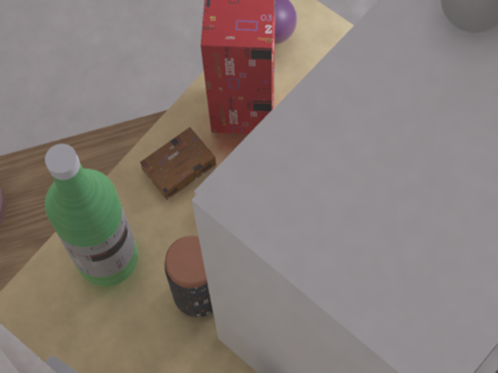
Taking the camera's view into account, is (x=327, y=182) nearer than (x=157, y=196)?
Yes

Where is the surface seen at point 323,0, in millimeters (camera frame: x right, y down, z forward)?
(166, -415, 2333)

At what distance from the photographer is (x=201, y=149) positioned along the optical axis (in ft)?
4.226

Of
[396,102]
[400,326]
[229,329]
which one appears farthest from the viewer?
[229,329]

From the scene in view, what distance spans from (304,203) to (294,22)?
1.883 feet

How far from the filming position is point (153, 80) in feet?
7.435

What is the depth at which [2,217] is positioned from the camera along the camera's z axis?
1.283 meters

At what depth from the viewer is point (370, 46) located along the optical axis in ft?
2.793

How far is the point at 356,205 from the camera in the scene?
2.626 ft

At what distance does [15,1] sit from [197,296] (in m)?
1.393

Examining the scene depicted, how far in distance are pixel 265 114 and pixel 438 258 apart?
51.7 centimetres

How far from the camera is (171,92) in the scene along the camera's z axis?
2.254 m

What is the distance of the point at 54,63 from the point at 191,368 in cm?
122.8

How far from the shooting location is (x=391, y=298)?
0.773 m

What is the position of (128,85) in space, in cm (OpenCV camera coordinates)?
(-26.0, -21.9, 226.3)

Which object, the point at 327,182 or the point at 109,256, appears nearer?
the point at 327,182

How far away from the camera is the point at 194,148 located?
4.229ft

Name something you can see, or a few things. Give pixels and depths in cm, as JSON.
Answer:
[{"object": "box", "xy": [178, 163], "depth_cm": 128.2}, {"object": "jar", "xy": [188, 277], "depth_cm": 111.6}]
